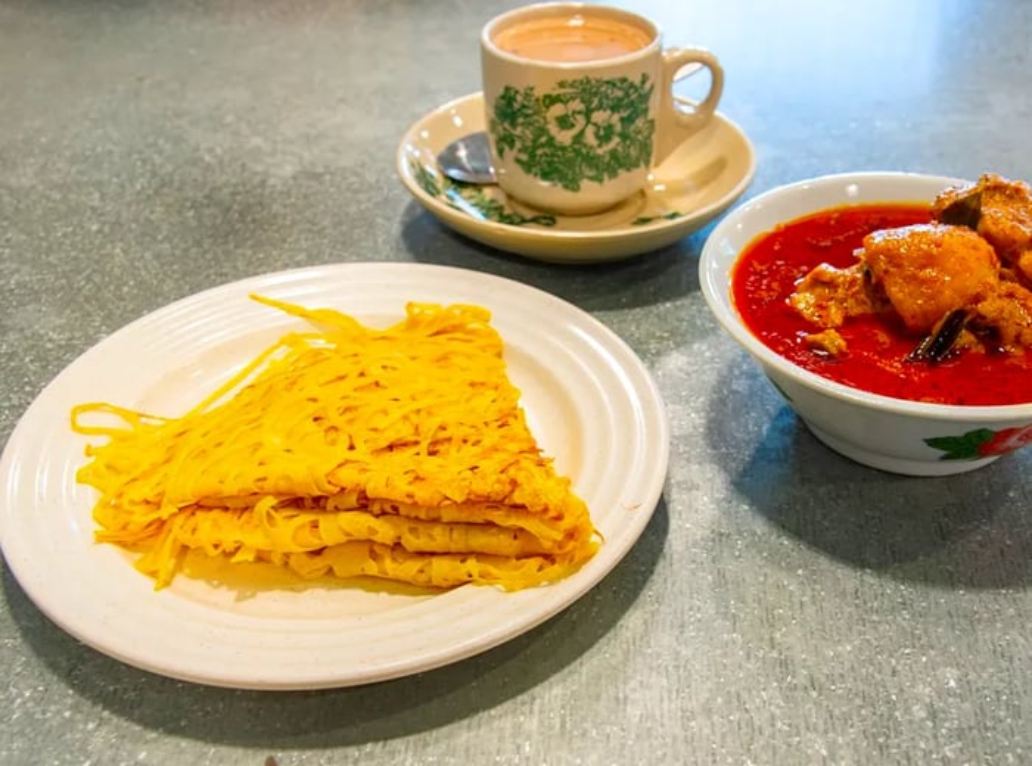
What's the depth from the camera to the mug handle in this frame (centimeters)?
60.7

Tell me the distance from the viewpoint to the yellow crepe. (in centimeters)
45.0

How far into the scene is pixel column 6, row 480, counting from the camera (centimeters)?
46.3

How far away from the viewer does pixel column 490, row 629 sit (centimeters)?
42.0

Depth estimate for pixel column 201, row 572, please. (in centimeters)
45.4

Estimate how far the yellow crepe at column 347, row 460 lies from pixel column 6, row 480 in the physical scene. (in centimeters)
10.9

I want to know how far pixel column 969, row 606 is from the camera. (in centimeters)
45.5

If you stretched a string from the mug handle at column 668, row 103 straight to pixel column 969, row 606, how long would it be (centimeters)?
25.0

